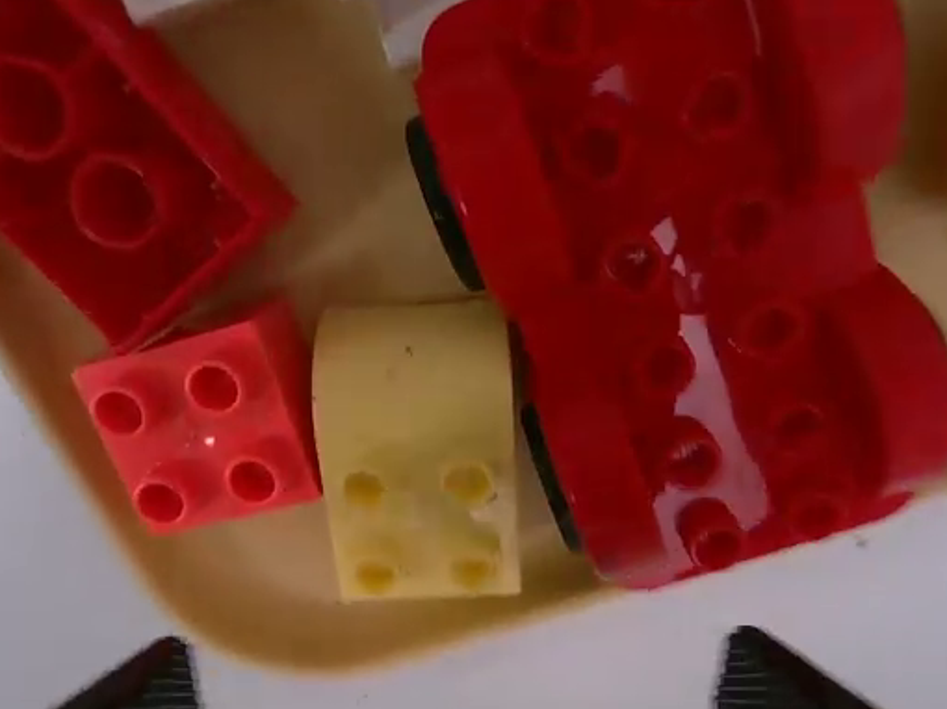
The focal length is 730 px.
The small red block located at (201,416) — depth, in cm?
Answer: 12
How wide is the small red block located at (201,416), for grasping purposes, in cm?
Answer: 4
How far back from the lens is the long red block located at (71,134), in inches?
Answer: 4
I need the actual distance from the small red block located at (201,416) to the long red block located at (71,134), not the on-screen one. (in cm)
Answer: 5
